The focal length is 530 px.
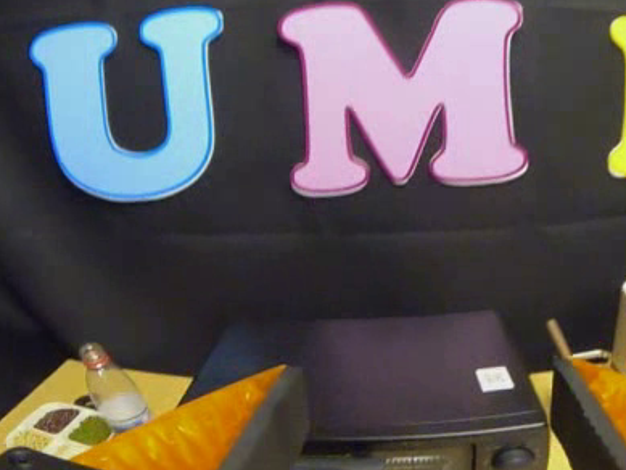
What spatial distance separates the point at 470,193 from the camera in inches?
30.69

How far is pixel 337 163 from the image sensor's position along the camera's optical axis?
2.549ft

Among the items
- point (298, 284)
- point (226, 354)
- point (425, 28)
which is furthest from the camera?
point (298, 284)

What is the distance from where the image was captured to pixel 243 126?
76.9 centimetres

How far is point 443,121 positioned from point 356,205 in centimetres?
19.5

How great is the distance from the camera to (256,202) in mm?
802

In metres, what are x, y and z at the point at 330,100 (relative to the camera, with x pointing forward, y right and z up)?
(0.749, 0.022, 0.223)

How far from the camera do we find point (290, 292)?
84.2 centimetres

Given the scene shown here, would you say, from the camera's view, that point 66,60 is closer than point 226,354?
No

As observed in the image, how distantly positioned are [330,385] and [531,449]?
7.59 inches

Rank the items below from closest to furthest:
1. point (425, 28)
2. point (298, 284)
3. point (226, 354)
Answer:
point (226, 354), point (425, 28), point (298, 284)

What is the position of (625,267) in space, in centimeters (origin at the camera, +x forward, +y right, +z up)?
(80.5, 53.2, -8.6)

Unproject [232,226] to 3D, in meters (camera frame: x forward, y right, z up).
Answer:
(0.815, -0.125, 0.013)

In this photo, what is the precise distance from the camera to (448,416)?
408mm

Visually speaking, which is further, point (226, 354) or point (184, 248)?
point (184, 248)

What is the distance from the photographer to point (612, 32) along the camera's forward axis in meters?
0.685

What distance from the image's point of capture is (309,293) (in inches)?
33.12

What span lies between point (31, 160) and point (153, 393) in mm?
473

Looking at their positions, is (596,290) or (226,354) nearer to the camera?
(226,354)

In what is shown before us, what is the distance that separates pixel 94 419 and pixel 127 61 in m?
0.609

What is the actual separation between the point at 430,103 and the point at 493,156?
0.136 metres

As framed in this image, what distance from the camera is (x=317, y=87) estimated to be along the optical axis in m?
0.744

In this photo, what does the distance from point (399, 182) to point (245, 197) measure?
0.773 feet
